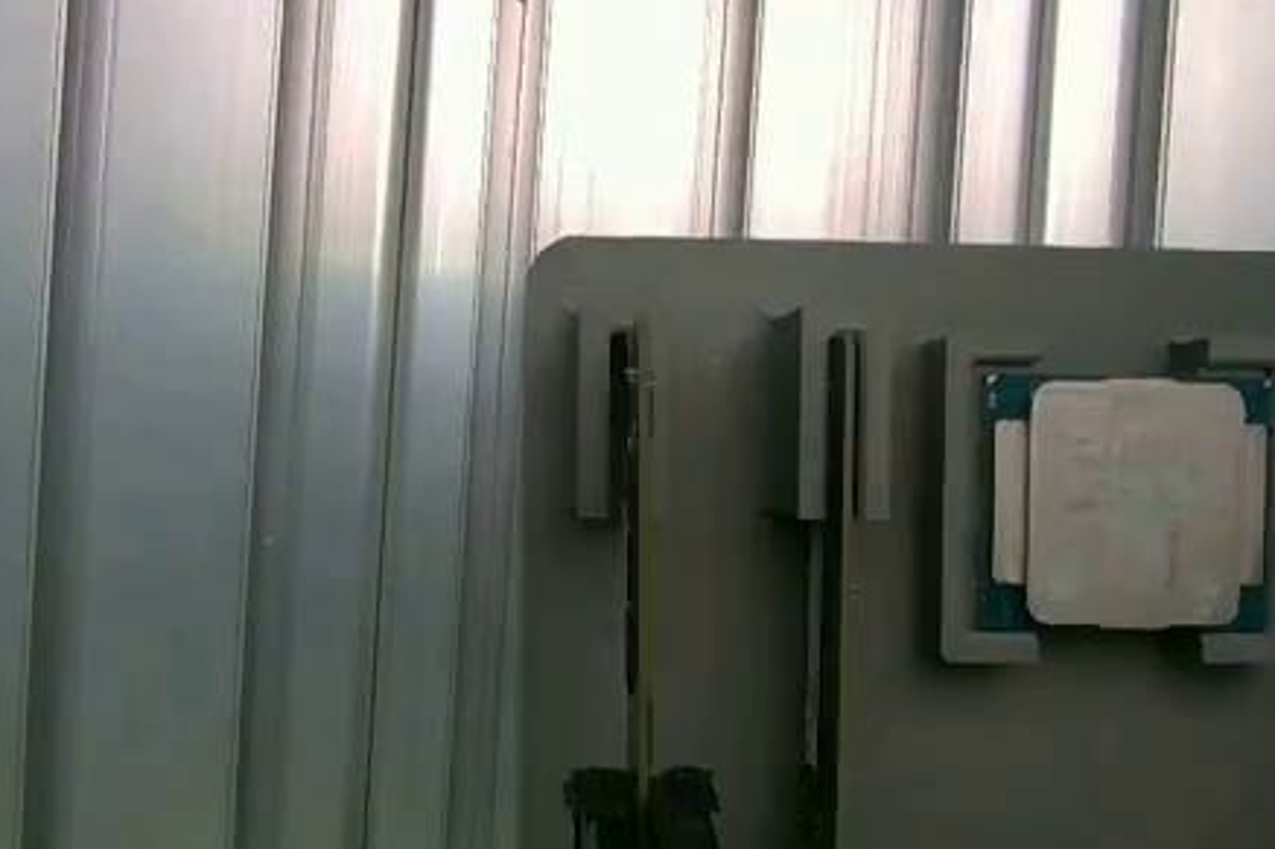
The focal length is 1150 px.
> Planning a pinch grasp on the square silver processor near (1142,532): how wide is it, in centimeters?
4.1 cm.
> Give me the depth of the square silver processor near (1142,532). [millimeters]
198 mm.
